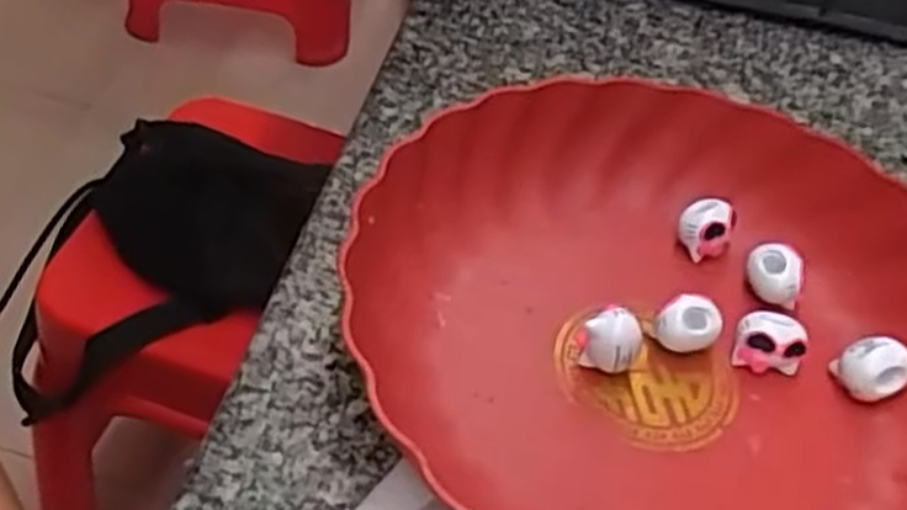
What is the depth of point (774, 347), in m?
0.368
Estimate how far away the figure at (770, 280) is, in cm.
40.2
